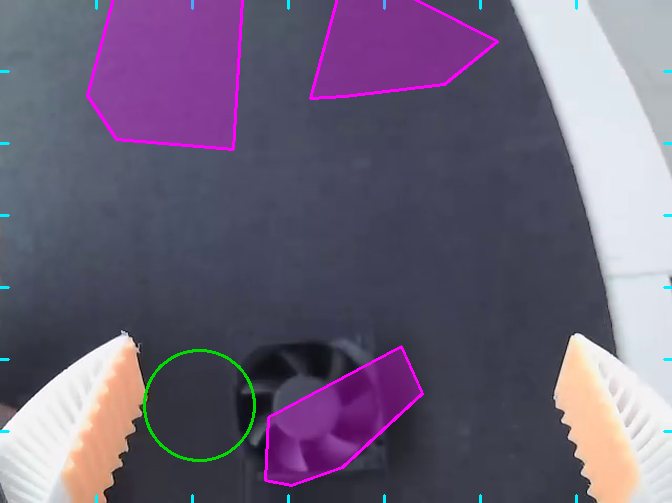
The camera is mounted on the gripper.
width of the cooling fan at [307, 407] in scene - 9 centimeters
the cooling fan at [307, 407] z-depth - 36 centimeters
